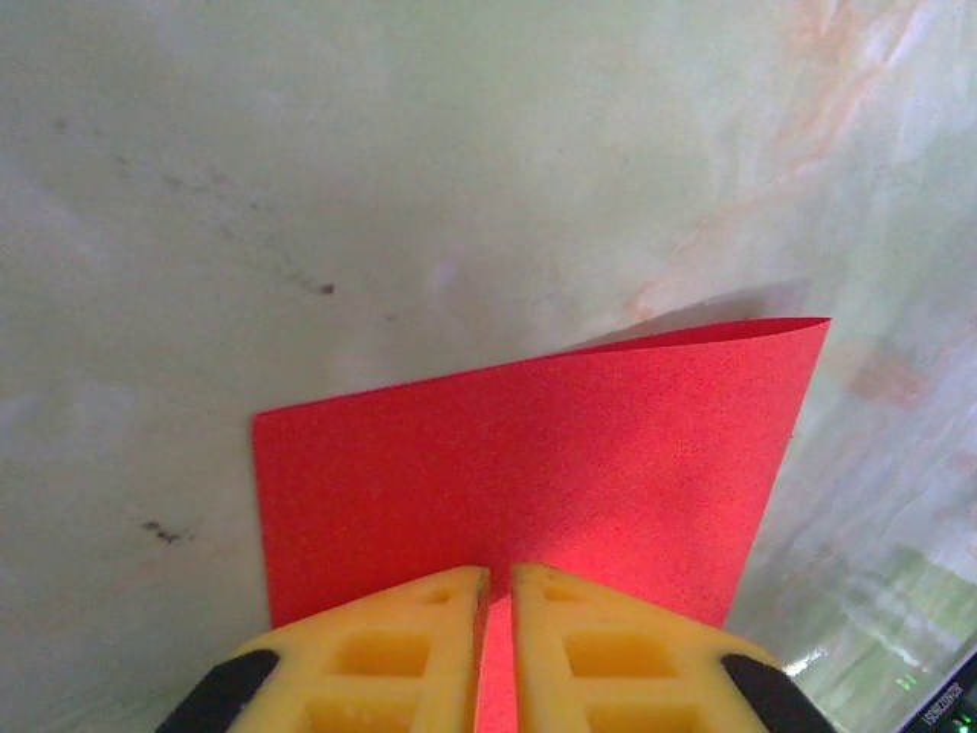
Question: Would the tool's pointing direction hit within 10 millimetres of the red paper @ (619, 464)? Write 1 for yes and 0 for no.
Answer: 0

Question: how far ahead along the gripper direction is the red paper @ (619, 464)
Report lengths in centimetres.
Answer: 0.9 centimetres more.

